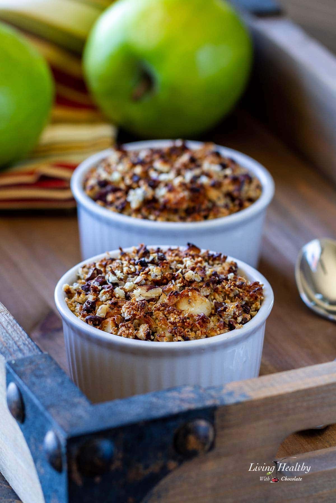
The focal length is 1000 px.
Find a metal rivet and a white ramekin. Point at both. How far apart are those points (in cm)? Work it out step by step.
Metal rivet: pixel (53, 450), depth: about 34.0 cm
White ramekin: pixel (159, 359), depth: about 41.0 cm
Offset across the image: about 4.3 cm
Depth offset = 41.0 - 34.0 = 7.0 cm
Distance = sqrt(offset across the image^2 + depth offset^2) = sqrt(4.3^2 + 7.0^2) = 8.2 cm
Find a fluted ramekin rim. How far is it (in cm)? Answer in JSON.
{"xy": [157, 344], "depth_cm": 40.5}
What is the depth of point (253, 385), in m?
0.355
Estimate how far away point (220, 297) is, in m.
0.440
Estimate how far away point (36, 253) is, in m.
0.587
